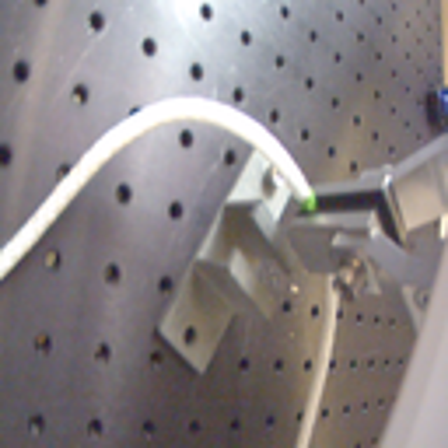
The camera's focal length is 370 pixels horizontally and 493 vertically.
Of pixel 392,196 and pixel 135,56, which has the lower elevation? Pixel 135,56.
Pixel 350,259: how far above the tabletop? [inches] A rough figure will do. 3 inches.
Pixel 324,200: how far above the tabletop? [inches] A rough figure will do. 2 inches.
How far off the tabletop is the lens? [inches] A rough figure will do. 6 inches.
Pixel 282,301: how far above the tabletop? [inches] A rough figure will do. 0 inches.
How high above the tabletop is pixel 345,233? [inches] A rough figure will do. 3 inches.
